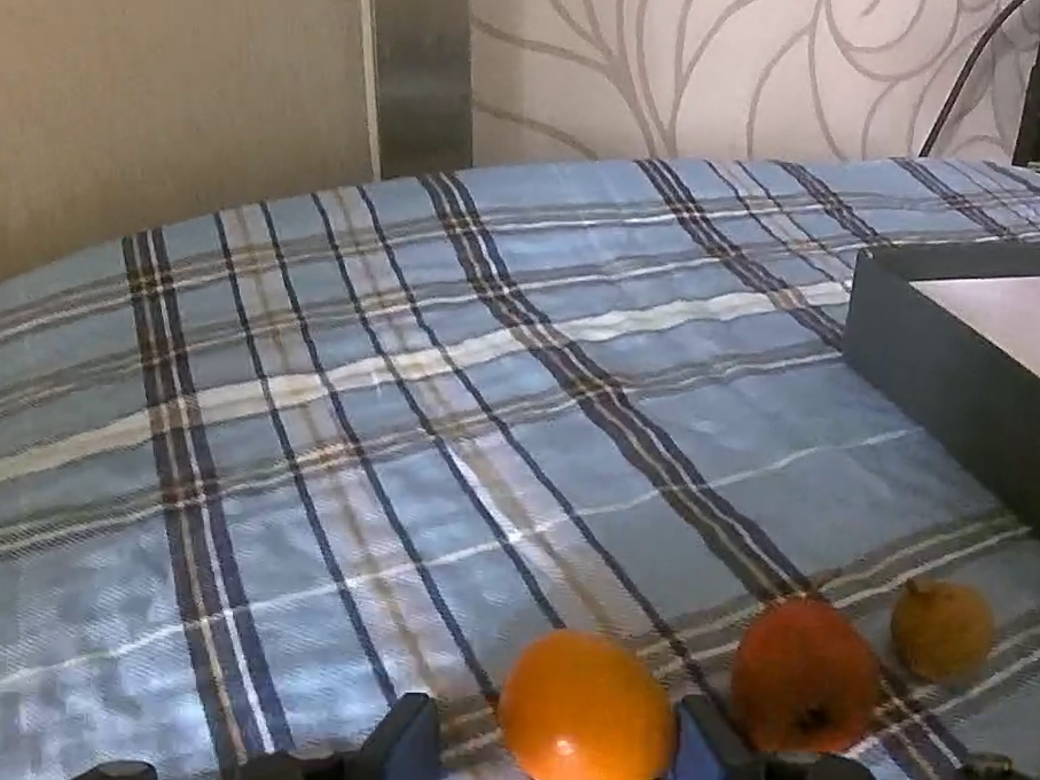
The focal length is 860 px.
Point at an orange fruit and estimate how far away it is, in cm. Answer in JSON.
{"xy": [587, 719], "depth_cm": 14.0}
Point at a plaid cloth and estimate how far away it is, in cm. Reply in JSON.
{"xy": [198, 492], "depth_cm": 22.5}
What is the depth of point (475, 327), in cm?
29.3
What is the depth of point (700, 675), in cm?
18.0
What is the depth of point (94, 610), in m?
0.190
